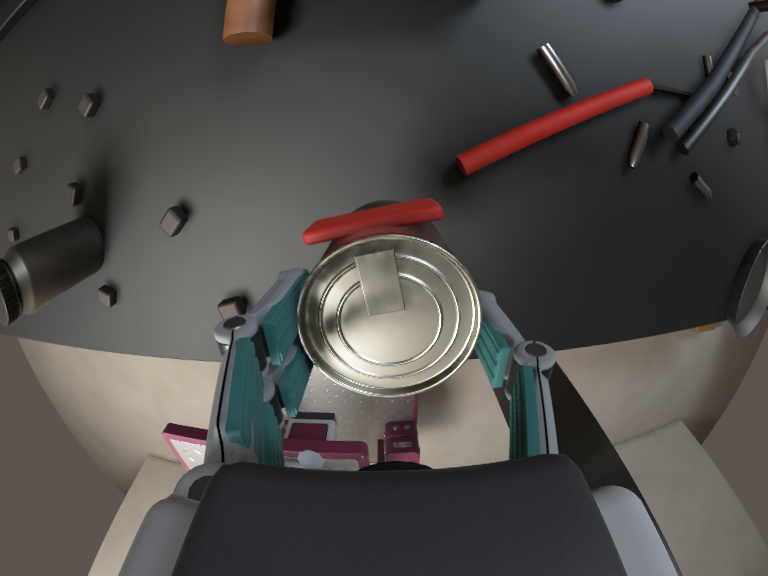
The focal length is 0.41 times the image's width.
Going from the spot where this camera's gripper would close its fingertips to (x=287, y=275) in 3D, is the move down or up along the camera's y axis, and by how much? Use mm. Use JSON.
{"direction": "up", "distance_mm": 22}

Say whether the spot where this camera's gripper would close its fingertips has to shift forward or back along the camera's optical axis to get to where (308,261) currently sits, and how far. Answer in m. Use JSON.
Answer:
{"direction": "forward", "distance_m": 0.161}

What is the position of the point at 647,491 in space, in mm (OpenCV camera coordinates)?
(1762, 1361, 1233)

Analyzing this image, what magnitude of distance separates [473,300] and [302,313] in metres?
0.065

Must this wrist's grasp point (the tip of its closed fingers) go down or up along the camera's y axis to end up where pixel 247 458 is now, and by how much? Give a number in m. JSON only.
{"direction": "down", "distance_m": 0.018}

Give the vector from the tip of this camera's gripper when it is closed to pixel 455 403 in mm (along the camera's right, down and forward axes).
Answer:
(336, 530, 1254)

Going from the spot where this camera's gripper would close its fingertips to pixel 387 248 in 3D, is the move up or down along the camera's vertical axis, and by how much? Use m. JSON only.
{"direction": "up", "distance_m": 0.030}

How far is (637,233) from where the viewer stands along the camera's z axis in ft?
0.918

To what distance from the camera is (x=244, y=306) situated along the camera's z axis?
0.307 metres

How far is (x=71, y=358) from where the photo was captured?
1327mm

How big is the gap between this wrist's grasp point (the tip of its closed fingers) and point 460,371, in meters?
1.268

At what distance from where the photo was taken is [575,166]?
253mm

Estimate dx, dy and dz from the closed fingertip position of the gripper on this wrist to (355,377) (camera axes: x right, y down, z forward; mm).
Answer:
(-15, 22, -1)

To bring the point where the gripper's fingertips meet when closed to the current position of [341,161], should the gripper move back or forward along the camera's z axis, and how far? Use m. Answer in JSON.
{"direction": "forward", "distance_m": 0.124}

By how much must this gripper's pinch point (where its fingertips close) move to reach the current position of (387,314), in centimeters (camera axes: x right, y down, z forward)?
(-0.1, -0.7, -1.3)

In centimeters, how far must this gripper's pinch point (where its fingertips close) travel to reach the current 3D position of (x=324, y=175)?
18.1

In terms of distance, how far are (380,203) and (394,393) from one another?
10.6 cm

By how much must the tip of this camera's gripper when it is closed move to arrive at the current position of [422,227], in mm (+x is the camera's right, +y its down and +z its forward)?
(14, -42, -2)

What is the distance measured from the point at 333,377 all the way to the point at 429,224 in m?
0.087

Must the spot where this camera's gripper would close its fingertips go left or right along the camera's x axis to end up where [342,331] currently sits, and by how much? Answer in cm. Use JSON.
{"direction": "left", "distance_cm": 1.9}
